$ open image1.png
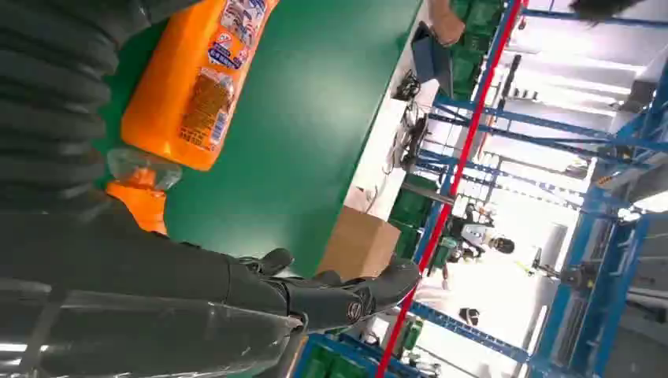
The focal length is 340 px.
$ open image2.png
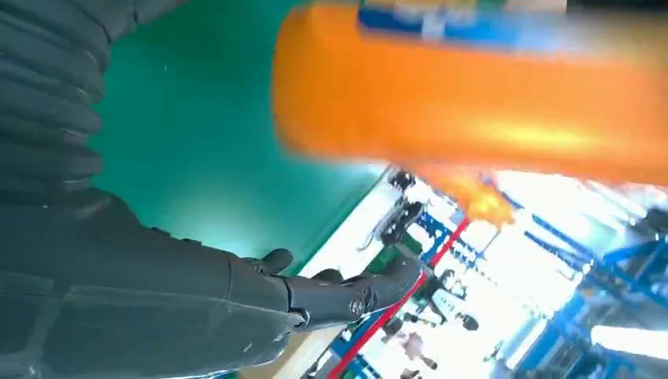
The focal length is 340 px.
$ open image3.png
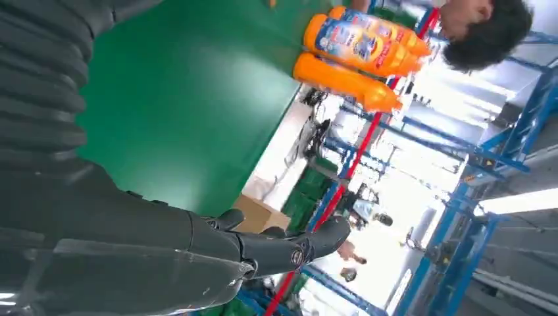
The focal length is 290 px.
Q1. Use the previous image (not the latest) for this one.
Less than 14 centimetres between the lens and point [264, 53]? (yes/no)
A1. no

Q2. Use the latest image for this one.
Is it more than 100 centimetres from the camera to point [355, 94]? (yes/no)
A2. no

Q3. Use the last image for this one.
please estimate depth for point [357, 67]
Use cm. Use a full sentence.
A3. Relative to the camera, point [357, 67] sits at a depth of 67.7 centimetres.

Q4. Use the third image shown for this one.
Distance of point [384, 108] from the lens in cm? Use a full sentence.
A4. The distance between the camera and point [384, 108] comes out to 66.9 centimetres.

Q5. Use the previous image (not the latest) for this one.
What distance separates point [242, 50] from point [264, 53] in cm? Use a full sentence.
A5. Measured point to point, point [242, 50] and point [264, 53] are 2.5 centimetres apart.

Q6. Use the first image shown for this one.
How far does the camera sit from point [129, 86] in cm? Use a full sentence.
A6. By my estimate, point [129, 86] is 28.3 centimetres from the camera.

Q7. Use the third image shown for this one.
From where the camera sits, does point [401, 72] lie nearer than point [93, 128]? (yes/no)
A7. no

